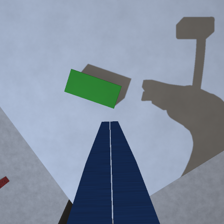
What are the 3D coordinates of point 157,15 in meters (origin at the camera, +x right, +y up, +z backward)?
(0.104, 0.219, -0.327)

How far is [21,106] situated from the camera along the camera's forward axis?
35.1 centimetres

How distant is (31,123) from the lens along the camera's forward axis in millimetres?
355

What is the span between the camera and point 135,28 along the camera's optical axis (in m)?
0.330

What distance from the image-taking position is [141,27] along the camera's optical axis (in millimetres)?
330

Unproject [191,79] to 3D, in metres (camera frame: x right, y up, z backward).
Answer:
(0.184, 0.076, -0.340)

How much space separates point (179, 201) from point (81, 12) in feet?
5.312

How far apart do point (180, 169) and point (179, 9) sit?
375 millimetres

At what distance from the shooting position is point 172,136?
0.353 m

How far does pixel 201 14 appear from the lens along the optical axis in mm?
326

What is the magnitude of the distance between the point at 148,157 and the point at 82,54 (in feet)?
0.972

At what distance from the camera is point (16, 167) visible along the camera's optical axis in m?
1.332

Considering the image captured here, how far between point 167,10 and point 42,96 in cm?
35.1

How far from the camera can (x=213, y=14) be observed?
326 mm

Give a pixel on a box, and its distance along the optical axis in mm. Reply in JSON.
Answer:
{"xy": [93, 88], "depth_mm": 280}
